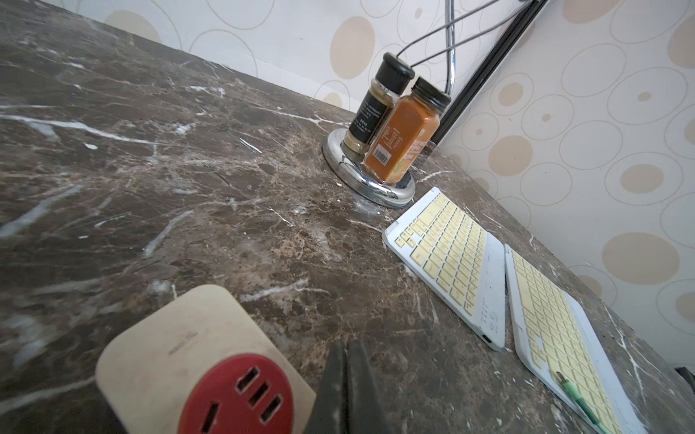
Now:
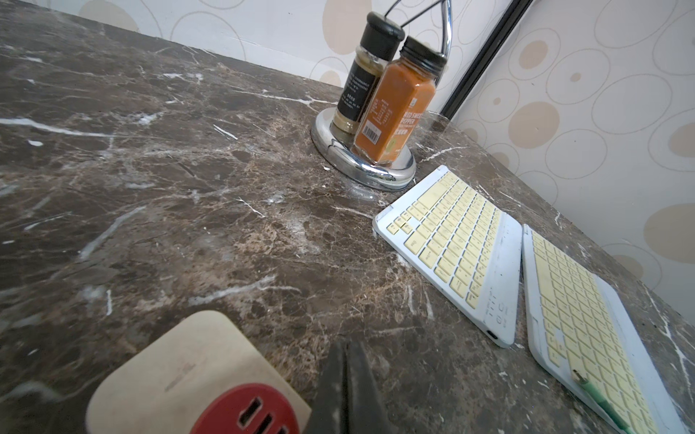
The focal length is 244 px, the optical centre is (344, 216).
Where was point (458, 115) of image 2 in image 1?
[444, 141]
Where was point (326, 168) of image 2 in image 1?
[338, 184]
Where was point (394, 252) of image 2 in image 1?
[402, 263]
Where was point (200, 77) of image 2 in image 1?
[222, 91]
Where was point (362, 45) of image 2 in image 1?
[376, 78]
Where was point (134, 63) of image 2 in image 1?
[163, 74]
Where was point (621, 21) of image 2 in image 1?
[582, 75]
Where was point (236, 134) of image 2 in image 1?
[260, 148]
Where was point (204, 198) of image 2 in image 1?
[241, 205]
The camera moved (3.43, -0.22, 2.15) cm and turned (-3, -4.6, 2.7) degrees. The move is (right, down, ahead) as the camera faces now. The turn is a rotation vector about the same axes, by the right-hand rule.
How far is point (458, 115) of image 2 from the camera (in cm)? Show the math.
In image 1: (444, 141)
Lens distortion: small
Corrected for the turn = (444, 141) rotated by (3, 4.6, -2.7) degrees = (466, 118)
Disparity in x = 466 − 458 = 8 px, too small to triangulate
Estimated depth ≈ 74.9 cm
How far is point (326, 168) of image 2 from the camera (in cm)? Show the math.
In image 1: (338, 184)
Lens distortion: small
Corrected for the turn = (338, 184) rotated by (3, 4.6, -2.7) degrees = (356, 171)
Disparity in x = 356 − 326 = 30 px
Pixels from centre = 356 − 344 = 12 px
Depth = (focal length × move right − pixels from centre × move ahead) ÷ disparity = (244 × 3.43 − 12 × 2.15) ÷ 30 = (836.92 − 25.8) ÷ 30 = 811.12 ÷ 30 = 27.0 cm
